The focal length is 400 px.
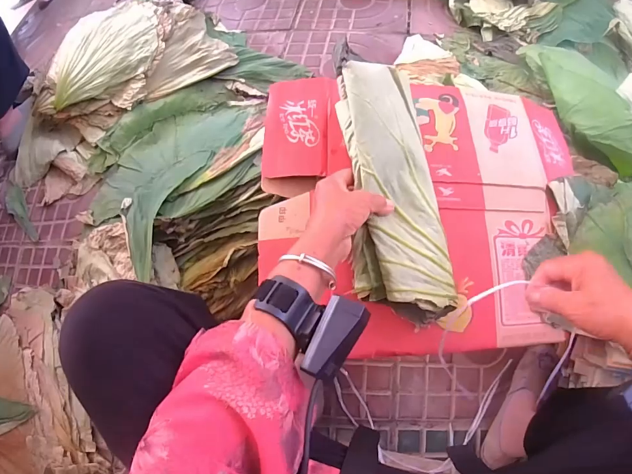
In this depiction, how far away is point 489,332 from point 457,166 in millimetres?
222

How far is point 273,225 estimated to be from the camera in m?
0.487

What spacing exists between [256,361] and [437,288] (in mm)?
217

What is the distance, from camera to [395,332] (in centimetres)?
44.8

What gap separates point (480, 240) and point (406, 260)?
0.451 feet

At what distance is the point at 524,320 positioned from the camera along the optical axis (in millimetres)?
451

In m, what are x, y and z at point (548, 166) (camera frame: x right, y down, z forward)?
(0.336, -0.117, 0.518)

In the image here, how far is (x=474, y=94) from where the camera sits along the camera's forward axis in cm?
56.7

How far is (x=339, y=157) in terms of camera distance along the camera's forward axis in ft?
1.664

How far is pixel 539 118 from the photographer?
0.558m

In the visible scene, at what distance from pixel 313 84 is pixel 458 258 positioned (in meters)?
0.323

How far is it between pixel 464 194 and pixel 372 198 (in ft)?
0.537

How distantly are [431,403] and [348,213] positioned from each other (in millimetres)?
426

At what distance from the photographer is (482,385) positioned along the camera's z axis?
618 mm

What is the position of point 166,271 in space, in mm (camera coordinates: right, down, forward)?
(-239, 46, 605)

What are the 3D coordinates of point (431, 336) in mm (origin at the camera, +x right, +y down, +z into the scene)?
(133, 116, 442)

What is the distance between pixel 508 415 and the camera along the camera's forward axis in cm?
54.6

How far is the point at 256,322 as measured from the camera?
308 mm
